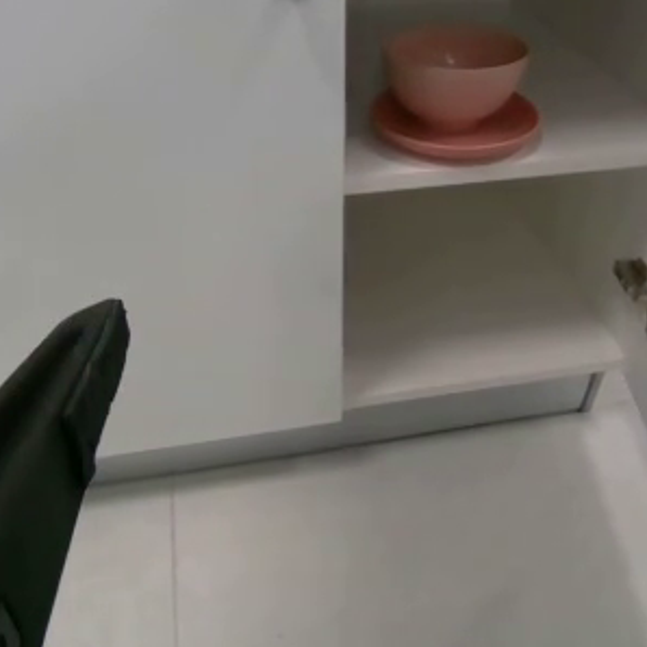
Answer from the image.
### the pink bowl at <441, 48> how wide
My estimate is 126 mm.

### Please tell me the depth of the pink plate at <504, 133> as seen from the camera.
Looks like 697 mm.

